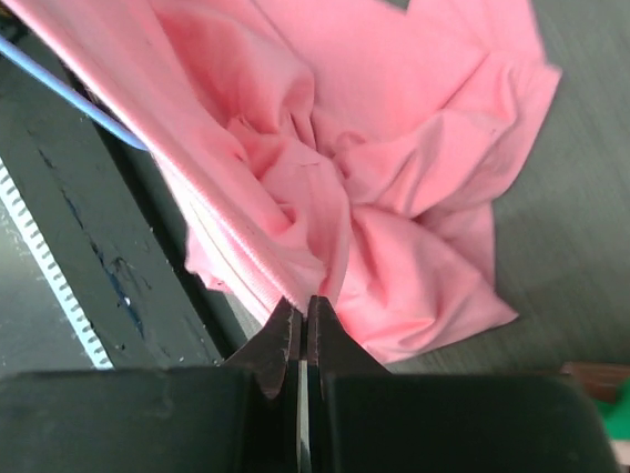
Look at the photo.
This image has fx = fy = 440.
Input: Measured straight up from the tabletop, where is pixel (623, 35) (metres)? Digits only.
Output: 0.000
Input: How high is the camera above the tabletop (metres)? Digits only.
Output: 0.303
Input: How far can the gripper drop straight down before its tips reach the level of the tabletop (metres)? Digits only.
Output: 0.166
